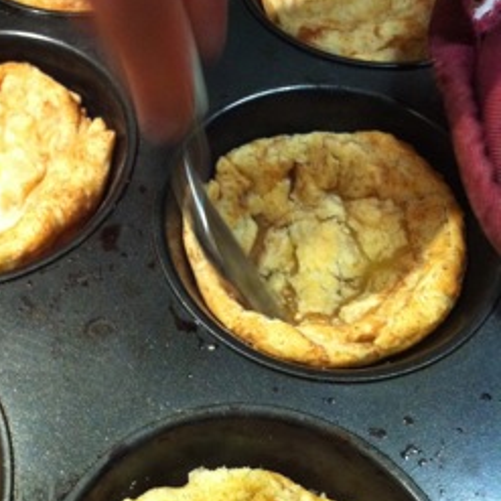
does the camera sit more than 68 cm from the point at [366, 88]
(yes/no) no
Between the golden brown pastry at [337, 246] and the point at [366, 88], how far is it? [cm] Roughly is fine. 4 cm
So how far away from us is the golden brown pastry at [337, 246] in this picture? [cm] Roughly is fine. 35 cm
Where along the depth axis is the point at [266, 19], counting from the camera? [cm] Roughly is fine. 37 cm
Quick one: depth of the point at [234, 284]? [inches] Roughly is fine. 13 in
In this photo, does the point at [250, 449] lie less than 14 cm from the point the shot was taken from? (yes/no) no
